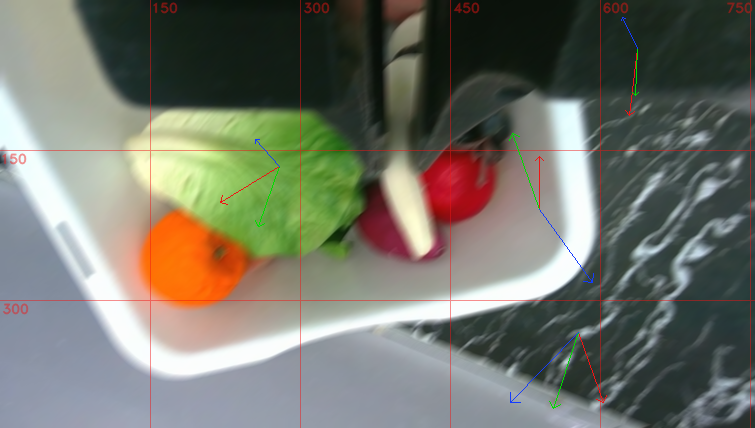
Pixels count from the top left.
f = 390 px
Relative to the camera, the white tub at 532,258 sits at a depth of 23 centimeters.
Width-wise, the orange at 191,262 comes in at 7 centimeters.
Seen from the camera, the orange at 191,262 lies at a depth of 26 centimeters.
